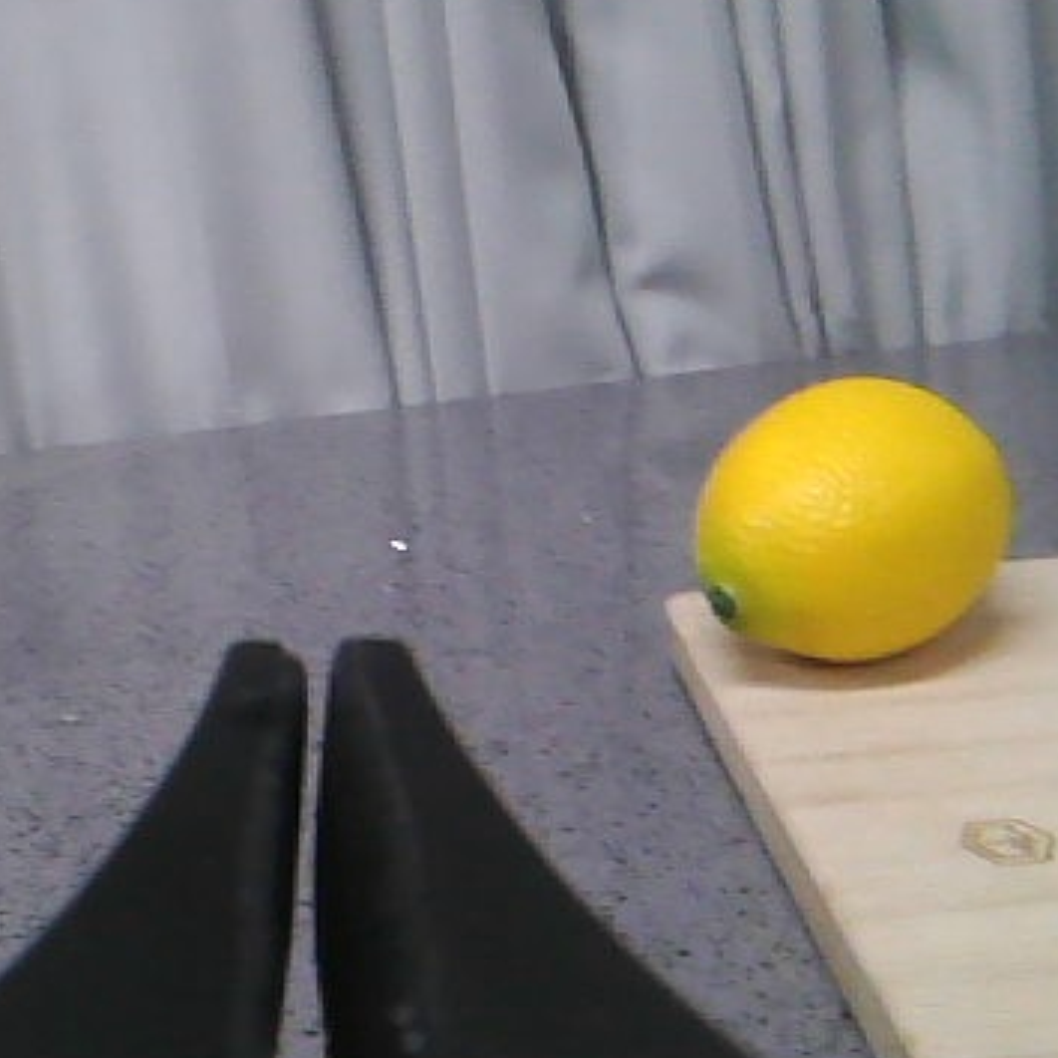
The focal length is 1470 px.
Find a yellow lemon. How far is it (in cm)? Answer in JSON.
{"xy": [859, 506], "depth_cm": 35.3}
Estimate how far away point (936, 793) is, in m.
0.313
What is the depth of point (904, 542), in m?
0.351
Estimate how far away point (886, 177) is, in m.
0.745
